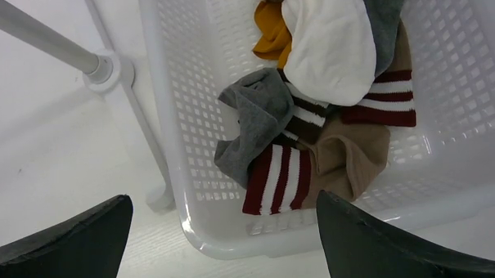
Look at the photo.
**Question:** In which direction and by how much should the end effector translate sideways to align with the soft grey fabric sock at (261, 97)? No need to be exact.
**Answer:** Right 3 centimeters.

**Question:** In the left-right direction, how far is the white perforated basket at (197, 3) from the fingers? No need to be exact.
**Answer:** Left 4 centimeters.

**Question:** Forward distance along the gripper's pointing direction, fingertips to the soft grey fabric sock at (261, 97)? No need to be exact.
**Answer:** 15 centimeters.

